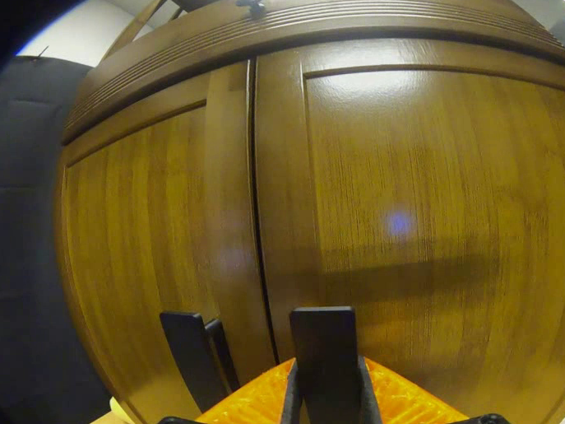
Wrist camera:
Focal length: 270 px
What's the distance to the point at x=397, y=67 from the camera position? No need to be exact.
13 cm
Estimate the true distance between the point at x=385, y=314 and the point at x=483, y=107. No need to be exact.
16 cm
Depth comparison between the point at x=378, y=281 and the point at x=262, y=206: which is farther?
the point at x=262, y=206
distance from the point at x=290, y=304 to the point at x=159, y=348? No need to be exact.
14 cm
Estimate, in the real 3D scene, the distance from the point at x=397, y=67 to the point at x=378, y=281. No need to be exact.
15 cm
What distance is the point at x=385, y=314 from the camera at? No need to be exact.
13 cm
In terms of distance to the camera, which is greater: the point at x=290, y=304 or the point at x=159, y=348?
the point at x=159, y=348
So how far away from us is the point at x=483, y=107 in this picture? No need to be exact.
11 cm
